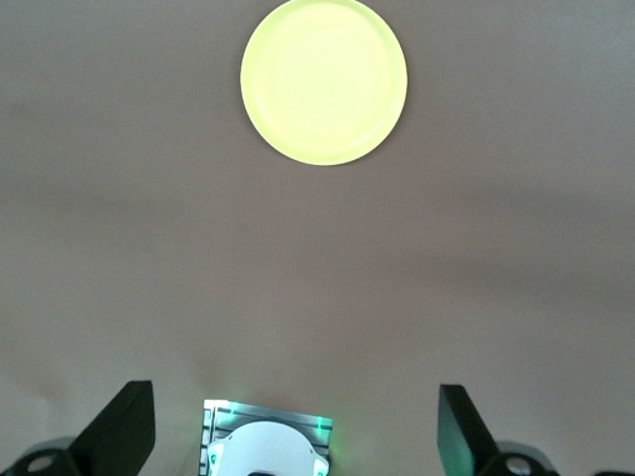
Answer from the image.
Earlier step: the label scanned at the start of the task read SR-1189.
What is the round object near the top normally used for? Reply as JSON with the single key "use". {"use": "holding or serving food"}
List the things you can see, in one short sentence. I can see a yellow-green plate, two dark gripper fingers, a white rounded part and a grey-brown surface.
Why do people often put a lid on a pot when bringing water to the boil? The lid traps heat, so the water boils sooner.
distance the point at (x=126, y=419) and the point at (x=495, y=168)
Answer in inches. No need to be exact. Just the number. 21
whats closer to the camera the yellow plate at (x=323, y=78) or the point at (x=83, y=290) yellow plate at (x=323, y=78)
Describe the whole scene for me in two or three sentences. A round yellow-green plate rests on a plain grey-brown surface near the top of the view. Two dark gripper fingers reach in from the lower left and lower right. Between them at the bottom edge is a white rounded part with a greenish glow around it.
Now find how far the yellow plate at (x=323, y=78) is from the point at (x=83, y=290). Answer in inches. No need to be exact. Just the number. 17
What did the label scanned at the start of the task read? SR-1189
